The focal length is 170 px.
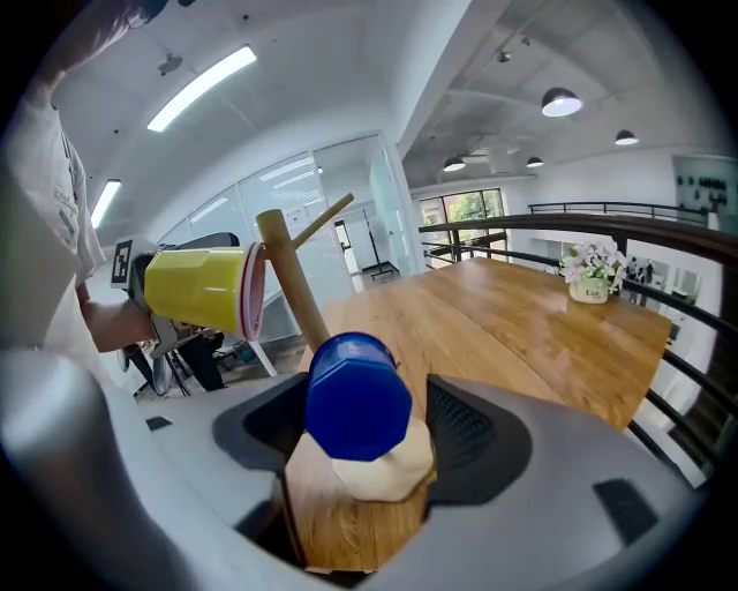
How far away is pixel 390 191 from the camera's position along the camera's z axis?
2225 millimetres

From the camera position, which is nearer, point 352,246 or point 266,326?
point 266,326

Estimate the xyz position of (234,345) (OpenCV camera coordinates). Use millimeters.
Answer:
(-2628, 1055, 2821)

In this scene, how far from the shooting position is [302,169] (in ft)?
6.440

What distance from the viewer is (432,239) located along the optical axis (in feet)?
17.016

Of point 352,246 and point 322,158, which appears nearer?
point 322,158

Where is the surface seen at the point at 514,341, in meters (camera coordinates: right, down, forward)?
(0.343, 0.116, 0.332)

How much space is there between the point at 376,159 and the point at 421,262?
1.650 metres

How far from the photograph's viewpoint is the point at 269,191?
200.2cm

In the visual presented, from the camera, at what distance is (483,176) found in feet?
15.261

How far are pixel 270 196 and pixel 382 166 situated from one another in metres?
1.609

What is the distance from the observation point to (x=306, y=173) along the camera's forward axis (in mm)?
1985

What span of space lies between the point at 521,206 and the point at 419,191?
4.713 m

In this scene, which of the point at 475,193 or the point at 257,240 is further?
the point at 475,193

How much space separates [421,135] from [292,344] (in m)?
5.811

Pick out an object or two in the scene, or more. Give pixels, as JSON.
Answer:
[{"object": "yellow cup", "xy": [203, 289]}, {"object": "blue cup", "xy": [355, 395]}, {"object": "pole", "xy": [293, 284]}, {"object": "small flower vase", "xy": [592, 283]}]

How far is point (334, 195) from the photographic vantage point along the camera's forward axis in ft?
9.045

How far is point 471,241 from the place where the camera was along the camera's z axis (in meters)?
5.915
